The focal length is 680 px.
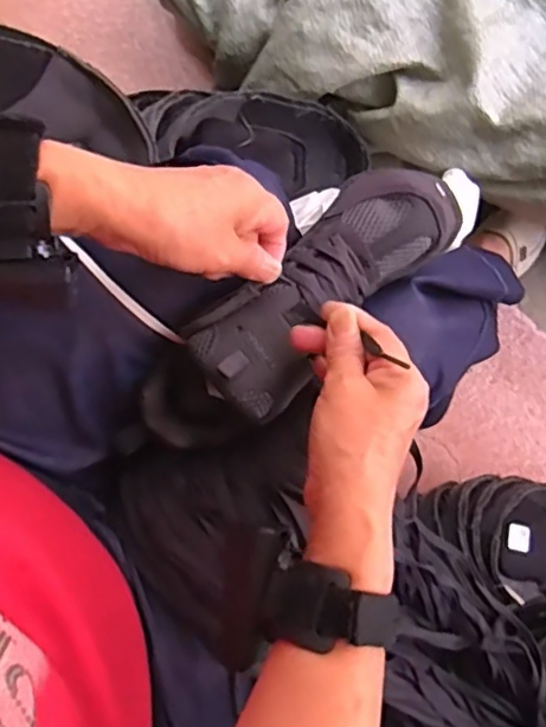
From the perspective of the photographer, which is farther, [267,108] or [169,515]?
[267,108]

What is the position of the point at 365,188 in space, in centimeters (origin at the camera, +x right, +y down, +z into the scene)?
(6.3, -12.0, 45.8)

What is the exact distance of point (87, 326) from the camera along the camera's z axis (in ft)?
1.442

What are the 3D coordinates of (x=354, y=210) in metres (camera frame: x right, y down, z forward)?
(0.056, -0.105, 0.455)

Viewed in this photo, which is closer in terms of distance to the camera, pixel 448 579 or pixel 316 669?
pixel 316 669

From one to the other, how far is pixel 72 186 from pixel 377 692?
264 mm

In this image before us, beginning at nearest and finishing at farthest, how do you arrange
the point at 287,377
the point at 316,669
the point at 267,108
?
1. the point at 316,669
2. the point at 287,377
3. the point at 267,108

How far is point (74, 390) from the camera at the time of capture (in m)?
0.452

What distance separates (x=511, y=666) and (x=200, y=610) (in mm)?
390

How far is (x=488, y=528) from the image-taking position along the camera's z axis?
74.3 centimetres

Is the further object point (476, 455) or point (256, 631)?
point (476, 455)

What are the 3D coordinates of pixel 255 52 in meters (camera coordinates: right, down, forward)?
(-0.021, -0.366, 0.776)

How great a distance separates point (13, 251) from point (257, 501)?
0.660 feet

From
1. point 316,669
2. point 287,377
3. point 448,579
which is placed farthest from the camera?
point 448,579

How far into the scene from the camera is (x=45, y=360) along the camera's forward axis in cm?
43.9

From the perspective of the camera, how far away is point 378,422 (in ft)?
1.115

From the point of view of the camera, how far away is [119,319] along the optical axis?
0.444 metres

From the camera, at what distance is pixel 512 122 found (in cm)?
66.8

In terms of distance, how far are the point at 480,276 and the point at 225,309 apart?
290 millimetres

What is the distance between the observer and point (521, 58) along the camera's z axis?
2.188 feet

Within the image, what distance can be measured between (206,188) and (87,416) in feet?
0.622

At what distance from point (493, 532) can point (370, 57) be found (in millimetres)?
526

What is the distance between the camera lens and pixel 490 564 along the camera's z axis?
0.737 meters
